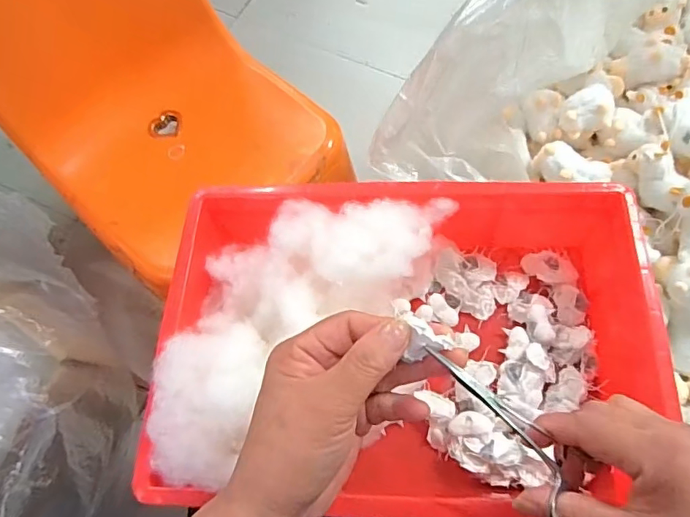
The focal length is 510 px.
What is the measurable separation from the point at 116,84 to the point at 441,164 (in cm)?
45.4

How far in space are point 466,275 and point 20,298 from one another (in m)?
0.583

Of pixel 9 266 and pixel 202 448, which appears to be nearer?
pixel 202 448

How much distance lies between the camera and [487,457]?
39.0 cm

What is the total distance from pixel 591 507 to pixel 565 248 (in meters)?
0.260

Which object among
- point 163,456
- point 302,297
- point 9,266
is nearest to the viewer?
point 163,456

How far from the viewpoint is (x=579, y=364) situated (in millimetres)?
414

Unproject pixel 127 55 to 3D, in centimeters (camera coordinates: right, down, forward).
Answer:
(-28.9, -27.2, 68.8)

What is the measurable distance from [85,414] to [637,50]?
98.3 cm

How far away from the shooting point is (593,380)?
41.4 centimetres

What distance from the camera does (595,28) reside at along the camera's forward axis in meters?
0.698

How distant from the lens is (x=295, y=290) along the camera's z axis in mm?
391

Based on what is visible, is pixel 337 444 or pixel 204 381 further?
pixel 204 381

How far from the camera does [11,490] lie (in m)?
0.554

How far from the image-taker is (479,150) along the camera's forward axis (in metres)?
0.737

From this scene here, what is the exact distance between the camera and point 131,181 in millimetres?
681

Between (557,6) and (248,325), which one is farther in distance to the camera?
(557,6)

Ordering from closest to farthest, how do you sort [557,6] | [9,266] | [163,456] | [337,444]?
[337,444]
[163,456]
[557,6]
[9,266]

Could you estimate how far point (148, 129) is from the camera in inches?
28.59

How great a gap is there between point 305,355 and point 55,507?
0.475 meters

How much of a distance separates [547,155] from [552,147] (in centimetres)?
1.5

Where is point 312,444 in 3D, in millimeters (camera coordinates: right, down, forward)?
(-15, 90, 251)

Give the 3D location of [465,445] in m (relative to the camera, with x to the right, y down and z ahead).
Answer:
(0.095, 0.148, 0.402)
